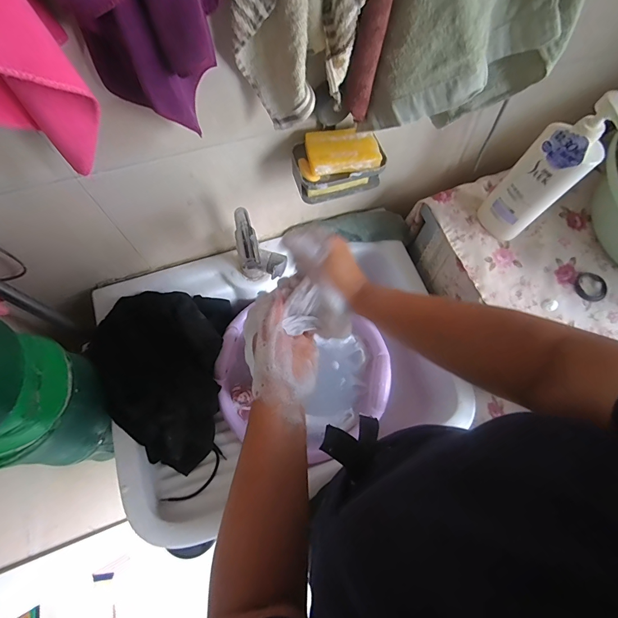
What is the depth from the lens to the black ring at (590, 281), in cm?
65.4
